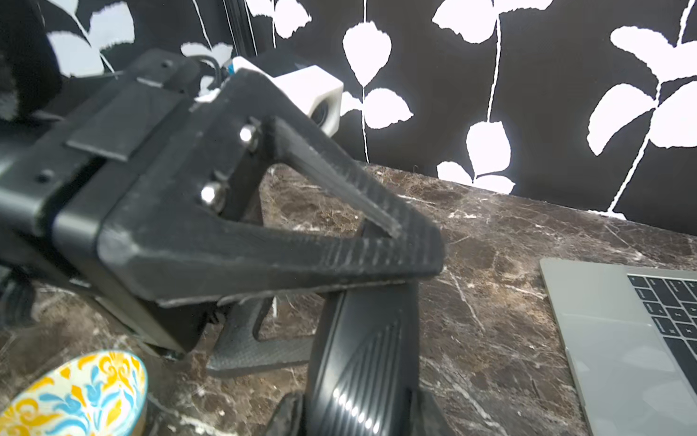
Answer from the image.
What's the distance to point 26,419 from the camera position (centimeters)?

Approximately 26.9cm.

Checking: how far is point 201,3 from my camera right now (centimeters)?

It's about 62.7cm away.

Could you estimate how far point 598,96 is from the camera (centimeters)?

Around 42.7cm.

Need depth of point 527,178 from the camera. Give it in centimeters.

Close to 52.9cm.

